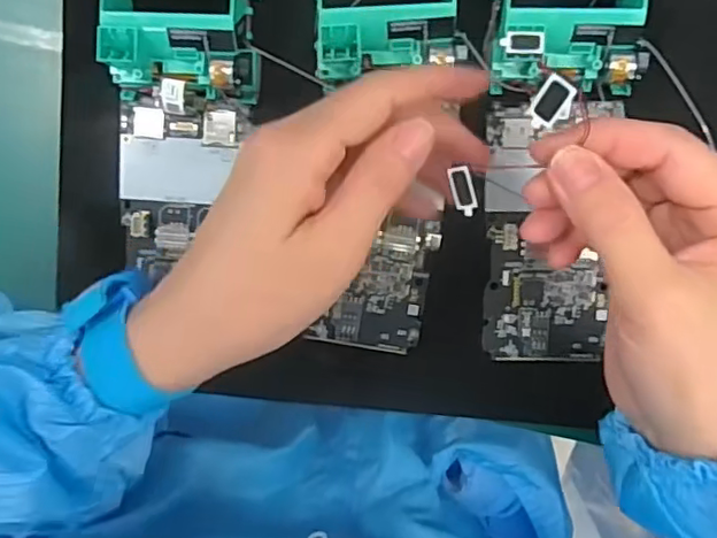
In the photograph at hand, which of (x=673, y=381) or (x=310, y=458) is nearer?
(x=673, y=381)

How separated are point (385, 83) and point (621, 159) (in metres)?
0.086

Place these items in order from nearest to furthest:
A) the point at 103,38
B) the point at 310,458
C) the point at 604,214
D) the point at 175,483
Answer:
the point at 604,214, the point at 103,38, the point at 175,483, the point at 310,458

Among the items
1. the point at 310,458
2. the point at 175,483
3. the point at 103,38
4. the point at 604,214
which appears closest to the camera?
the point at 604,214

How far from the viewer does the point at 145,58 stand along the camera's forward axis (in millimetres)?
310

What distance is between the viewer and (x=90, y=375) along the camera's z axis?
0.249 m

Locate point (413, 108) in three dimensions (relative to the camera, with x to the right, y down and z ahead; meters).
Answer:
(0.020, -0.060, 0.246)

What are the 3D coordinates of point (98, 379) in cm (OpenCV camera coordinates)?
(-9.8, 4.2, 24.9)

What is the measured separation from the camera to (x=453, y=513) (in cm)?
42.5

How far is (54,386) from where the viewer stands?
24.5cm

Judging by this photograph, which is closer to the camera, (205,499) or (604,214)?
(604,214)

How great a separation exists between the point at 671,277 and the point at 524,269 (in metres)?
0.127

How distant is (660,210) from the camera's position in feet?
0.827

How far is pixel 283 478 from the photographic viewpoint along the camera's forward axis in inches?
15.07

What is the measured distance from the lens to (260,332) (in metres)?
0.242

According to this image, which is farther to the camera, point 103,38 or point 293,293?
point 103,38

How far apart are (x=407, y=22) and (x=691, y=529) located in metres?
0.235

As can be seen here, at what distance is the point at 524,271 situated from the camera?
1.128 feet

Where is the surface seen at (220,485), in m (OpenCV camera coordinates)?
(-0.074, 0.116, 0.353)

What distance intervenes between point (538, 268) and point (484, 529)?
0.601ft

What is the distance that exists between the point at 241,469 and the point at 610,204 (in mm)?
250

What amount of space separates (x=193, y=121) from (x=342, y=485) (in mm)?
220

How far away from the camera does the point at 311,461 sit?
402 mm
